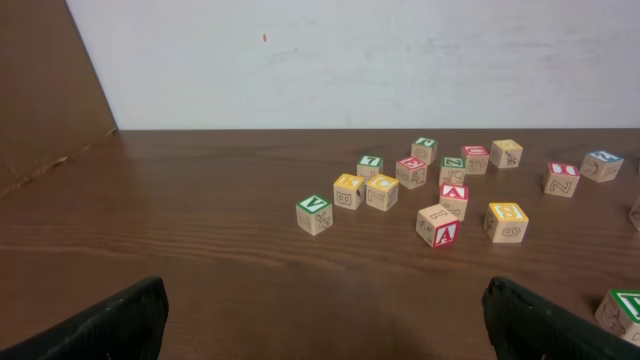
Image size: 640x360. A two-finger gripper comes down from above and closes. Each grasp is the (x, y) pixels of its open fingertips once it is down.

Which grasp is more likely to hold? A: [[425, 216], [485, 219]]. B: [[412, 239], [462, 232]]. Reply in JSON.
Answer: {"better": "B", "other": "slips"}

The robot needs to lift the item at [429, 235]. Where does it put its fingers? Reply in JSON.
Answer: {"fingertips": [[406, 244], [461, 222]]}

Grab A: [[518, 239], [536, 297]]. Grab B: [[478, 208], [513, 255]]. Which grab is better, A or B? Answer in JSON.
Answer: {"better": "B", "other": "finger_hits_object"}

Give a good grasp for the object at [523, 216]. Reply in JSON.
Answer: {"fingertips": [[469, 223], [538, 240]]}

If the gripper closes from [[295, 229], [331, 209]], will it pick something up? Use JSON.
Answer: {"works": true}

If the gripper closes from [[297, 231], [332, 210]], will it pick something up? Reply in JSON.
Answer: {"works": true}

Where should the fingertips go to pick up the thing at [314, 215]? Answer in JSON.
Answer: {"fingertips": [[301, 242], [343, 210]]}

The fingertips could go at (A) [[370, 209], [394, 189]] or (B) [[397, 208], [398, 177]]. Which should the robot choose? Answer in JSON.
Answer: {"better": "A", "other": "slips"}

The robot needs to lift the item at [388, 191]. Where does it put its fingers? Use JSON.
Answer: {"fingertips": [[368, 206], [400, 195]]}

